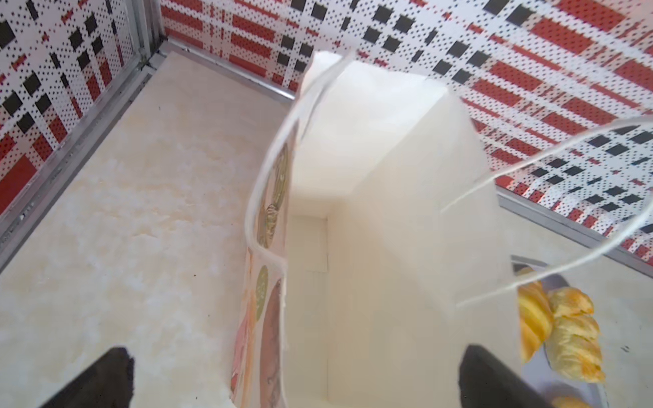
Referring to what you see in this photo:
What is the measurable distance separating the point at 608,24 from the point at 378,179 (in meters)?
0.304

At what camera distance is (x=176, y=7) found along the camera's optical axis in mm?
482

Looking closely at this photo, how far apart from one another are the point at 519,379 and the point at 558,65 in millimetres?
479

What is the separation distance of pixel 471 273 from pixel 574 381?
414 mm

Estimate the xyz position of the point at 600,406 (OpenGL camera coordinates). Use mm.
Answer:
(364, -251, -513)

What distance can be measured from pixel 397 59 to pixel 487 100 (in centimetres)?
14.6

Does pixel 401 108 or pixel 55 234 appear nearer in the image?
pixel 401 108

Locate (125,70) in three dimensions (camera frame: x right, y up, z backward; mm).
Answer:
(-328, 204, -507)

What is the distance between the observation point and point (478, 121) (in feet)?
1.818

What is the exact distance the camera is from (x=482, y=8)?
1.315 ft

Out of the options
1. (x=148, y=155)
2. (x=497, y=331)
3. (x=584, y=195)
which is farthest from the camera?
(x=584, y=195)

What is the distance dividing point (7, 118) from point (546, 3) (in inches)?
23.97

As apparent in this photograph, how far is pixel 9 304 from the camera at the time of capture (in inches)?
12.86

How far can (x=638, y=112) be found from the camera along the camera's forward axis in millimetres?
474

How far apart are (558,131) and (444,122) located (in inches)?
14.61

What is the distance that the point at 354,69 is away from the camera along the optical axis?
0.768 feet

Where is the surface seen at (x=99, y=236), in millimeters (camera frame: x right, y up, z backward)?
(-267, -35, -377)

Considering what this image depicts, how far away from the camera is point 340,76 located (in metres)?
0.238

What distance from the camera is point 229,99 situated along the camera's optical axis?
1.644ft

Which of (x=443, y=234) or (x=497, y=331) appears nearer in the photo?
(x=497, y=331)

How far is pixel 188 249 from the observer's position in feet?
1.330

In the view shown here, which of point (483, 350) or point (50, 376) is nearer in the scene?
point (483, 350)

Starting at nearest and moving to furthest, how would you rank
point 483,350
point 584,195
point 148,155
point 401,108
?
point 483,350
point 401,108
point 148,155
point 584,195
